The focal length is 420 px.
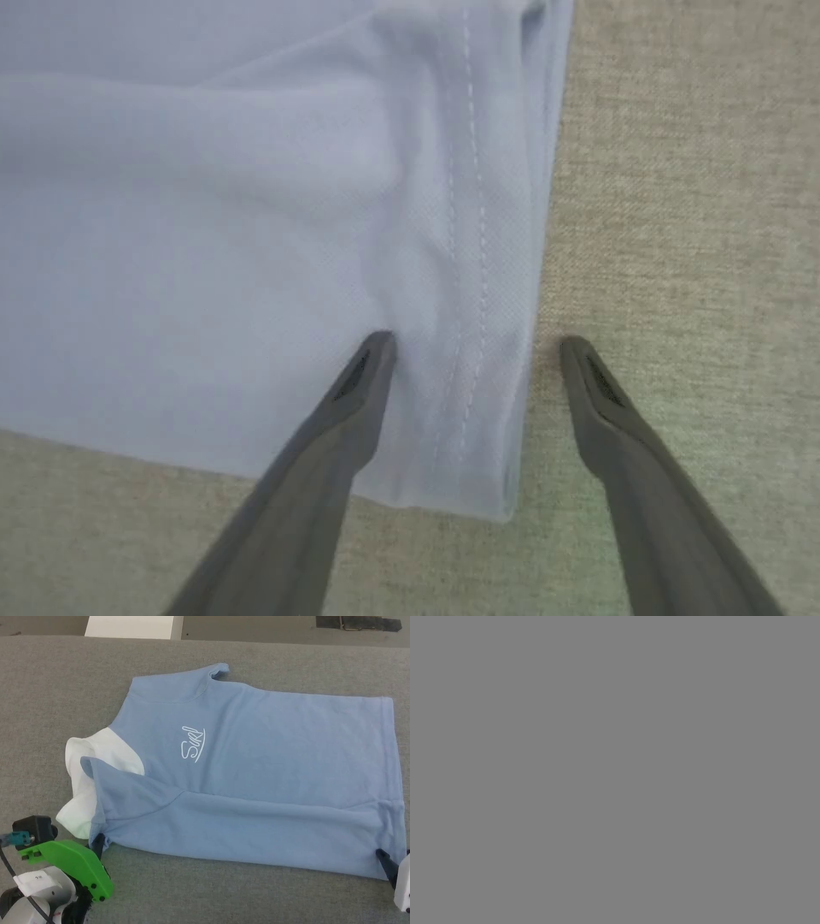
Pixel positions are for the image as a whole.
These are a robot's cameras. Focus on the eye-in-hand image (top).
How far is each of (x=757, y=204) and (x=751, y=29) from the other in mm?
39

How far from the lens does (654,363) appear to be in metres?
0.09

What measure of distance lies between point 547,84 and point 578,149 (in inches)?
0.66

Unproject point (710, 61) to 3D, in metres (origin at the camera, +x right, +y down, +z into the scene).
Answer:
(0.066, -0.055, 0.084)

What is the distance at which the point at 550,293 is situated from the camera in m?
0.09

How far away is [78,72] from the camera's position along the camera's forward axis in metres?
0.12

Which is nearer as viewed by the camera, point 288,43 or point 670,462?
point 670,462

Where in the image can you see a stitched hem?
(469, 255)

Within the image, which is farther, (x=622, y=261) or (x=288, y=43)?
(x=288, y=43)

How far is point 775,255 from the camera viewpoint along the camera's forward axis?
0.271ft

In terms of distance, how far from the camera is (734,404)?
0.279ft

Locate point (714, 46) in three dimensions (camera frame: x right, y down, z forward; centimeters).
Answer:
(6.7, -5.8, 8.4)

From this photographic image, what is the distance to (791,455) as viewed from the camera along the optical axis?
83mm

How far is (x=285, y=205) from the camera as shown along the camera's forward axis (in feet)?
0.38

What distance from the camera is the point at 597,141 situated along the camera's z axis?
90 mm

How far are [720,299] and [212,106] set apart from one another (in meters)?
0.13

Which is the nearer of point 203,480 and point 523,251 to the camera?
point 523,251

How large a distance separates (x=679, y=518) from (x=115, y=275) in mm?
141
